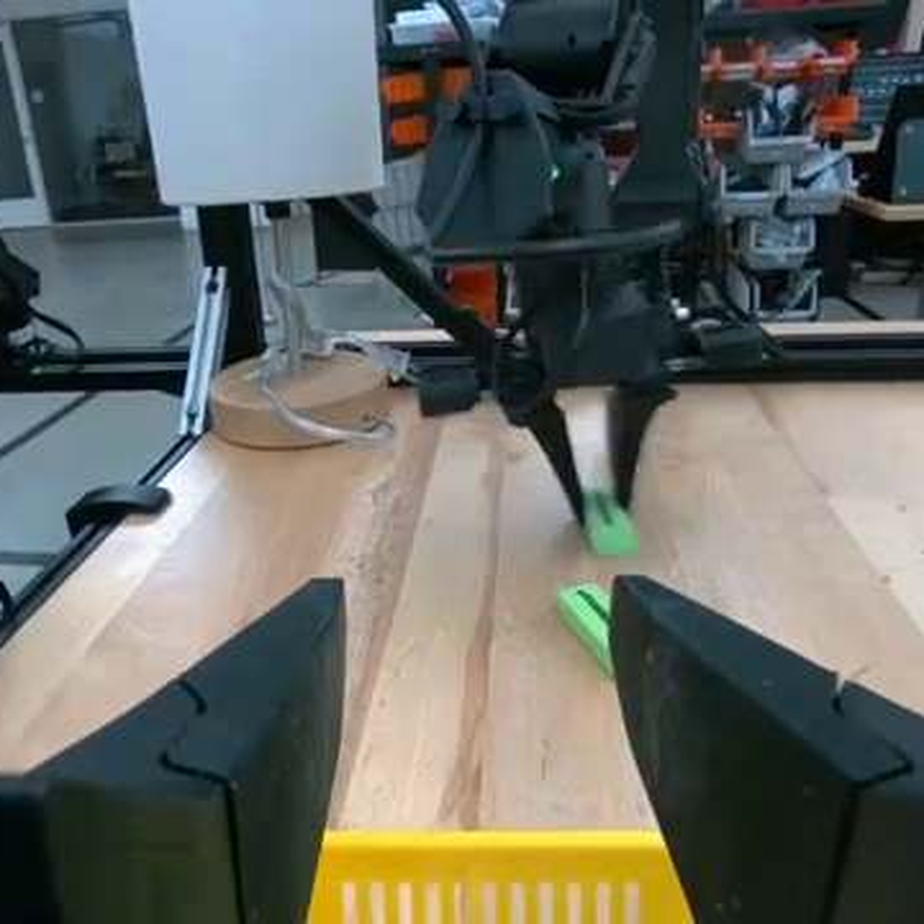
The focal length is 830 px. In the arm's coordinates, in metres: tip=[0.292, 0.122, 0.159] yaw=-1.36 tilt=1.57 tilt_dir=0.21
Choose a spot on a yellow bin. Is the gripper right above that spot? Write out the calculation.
Yellow bin: pixel (463, 876)
Spot straight below the gripper: below the image
Offset right in the image ≈ -0.005 m
Offset up in the image ≈ 0.059 m
Image right, in the arm's axes = (cos(yaw), sin(yaw)) = (cos(-1.36), sin(-1.36)) = (0.209, -0.978)
Image up, in the arm's axes = (-sin(yaw), cos(yaw)) = (0.978, 0.209)
Move = offset right × image right + offset up × image up = -0.005 × (0.209, -0.978) + 0.059 × (0.978, 0.209) = (0.057, 0.017) m
New position = tip + move = (0.292, 0.122) + (0.057, 0.017) = (0.349, 0.139) m
Length of the move = √(0.057² + 0.017²) = 0.059 m
Lined up (within 0.02 m)? 0.059 ≥ 0.02, so no
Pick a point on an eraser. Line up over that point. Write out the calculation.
Eraser: pixel (583, 601)
Spot straight below the gripper: below the image
Offset right in the image ≈ 0.062 m
Offset up in the image ≈ 0.238 m
Image right, in the arm's axes = (cos(yaw), sin(yaw)) = (cos(-1.36), sin(-1.36)) = (0.209, -0.978)
Image up, in the arm's axes = (-sin(yaw), cos(yaw)) = (0.978, 0.209)
Move = offset right × image right + offset up × image up = 0.062 × (0.209, -0.978) + 0.238 × (0.978, 0.209) = (0.246, -0.011) m
New position = tip + move = (0.292, 0.122) + (0.246, -0.011) = (0.538, 0.111) m
Length of the move = √(0.246² + (-0.011)²) = 0.246 m
Lined up to begin with (within 0.02 m)? 0.246 ≥ 0.02, so no
